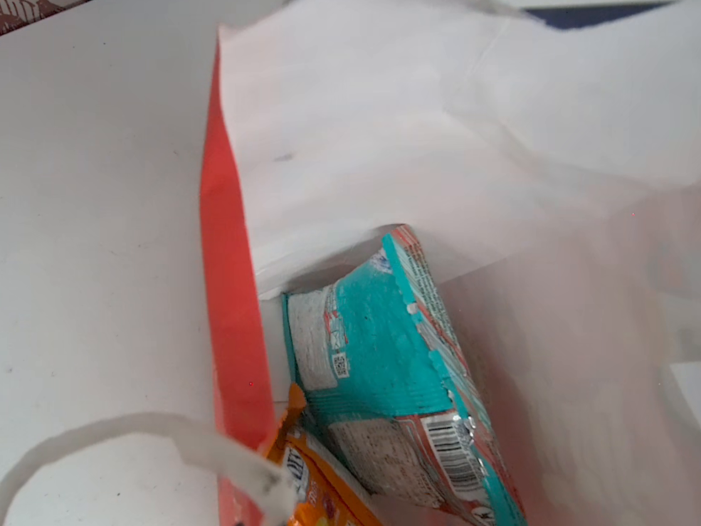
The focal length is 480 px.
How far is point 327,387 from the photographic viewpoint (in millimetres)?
232

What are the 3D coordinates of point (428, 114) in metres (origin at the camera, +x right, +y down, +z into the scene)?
(0.017, -0.032, 0.118)

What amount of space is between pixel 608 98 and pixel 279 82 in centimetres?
6.3

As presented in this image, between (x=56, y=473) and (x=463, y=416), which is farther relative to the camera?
(x=56, y=473)

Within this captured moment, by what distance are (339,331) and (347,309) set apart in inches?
0.48

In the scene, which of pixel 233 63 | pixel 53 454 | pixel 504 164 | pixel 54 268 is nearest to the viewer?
pixel 233 63

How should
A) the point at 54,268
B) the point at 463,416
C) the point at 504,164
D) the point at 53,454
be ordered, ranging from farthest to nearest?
the point at 54,268, the point at 53,454, the point at 463,416, the point at 504,164

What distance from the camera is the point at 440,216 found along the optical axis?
0.630 feet

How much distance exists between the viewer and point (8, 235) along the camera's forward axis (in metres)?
0.29

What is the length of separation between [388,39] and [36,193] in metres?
0.31

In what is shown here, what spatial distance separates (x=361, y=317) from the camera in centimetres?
20.4

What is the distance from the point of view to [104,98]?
1.081 ft

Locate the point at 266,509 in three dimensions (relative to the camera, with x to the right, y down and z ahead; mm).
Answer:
(-14, 38, 77)

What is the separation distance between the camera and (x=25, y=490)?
27.0 cm

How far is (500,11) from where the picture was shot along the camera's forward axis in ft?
0.29

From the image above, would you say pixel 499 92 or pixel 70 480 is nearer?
pixel 499 92

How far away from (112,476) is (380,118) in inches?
11.08

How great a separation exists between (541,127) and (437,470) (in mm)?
132

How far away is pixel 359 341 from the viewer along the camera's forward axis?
208 mm

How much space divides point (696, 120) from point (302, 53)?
0.246 ft

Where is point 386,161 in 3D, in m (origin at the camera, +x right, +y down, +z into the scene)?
(0.009, -0.027, 0.140)

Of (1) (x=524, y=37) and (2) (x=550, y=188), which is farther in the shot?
(2) (x=550, y=188)

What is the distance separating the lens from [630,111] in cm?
10.7
